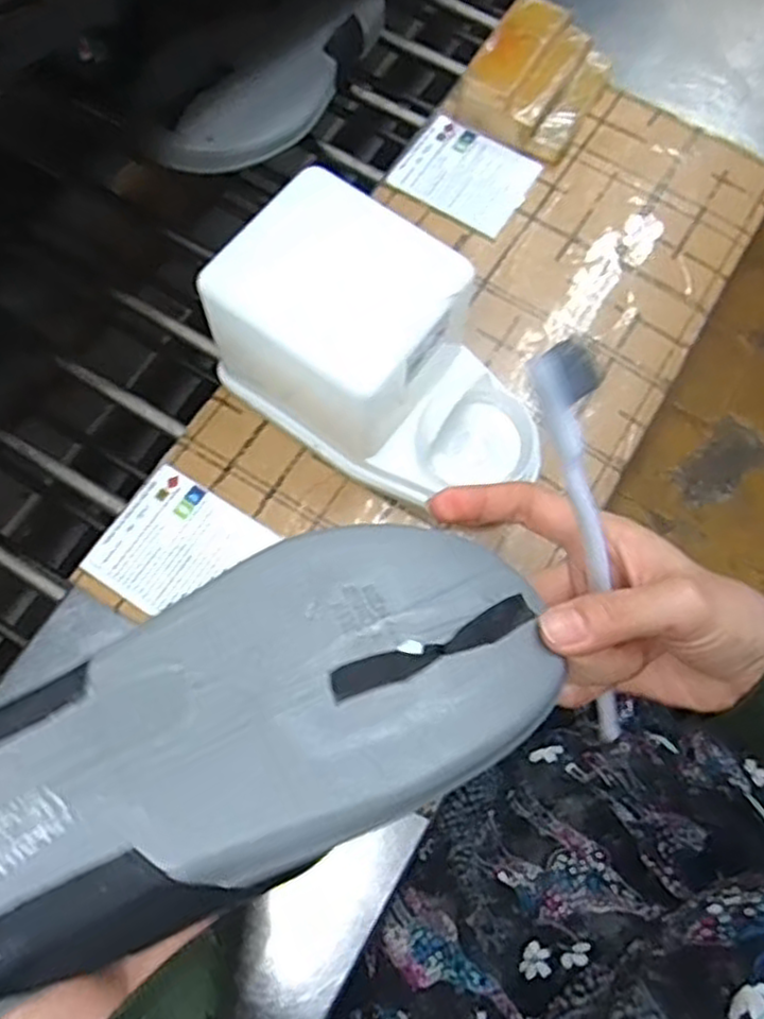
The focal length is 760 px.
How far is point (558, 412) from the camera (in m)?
0.29
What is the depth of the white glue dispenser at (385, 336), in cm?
41.0
